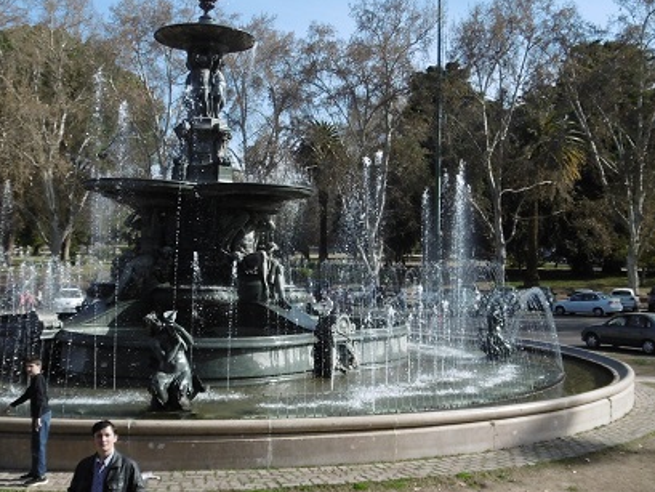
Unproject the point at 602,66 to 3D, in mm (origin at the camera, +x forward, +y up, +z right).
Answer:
(40695, 9433, 14471)

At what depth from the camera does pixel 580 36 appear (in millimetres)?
39605

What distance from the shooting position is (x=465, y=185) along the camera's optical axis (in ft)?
152

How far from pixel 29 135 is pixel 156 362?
30.0 m

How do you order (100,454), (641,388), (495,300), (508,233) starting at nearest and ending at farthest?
(100,454) → (641,388) → (495,300) → (508,233)

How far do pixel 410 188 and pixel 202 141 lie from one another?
40.7 metres

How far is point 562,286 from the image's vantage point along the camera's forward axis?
187ft

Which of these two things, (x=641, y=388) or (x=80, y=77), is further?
(x=80, y=77)

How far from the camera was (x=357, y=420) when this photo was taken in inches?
355

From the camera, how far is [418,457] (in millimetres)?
9218

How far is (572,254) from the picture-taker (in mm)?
62718

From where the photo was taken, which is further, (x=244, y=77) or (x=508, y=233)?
(x=508, y=233)

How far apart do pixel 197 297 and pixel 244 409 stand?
4473 mm

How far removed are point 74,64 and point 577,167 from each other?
33.4 meters

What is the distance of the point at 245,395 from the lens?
12.3 metres

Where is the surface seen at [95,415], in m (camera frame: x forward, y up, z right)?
(10.20, -2.20, -3.01)

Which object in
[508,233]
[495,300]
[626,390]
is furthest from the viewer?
[508,233]

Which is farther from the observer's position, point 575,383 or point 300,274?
point 300,274

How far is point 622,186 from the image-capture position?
47237 millimetres

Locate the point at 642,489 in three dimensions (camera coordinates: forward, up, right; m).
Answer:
(8.37, -2.59, 3.36)

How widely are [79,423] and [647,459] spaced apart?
22.3 feet

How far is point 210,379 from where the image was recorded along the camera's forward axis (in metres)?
12.9

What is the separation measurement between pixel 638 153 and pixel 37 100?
31.2 meters
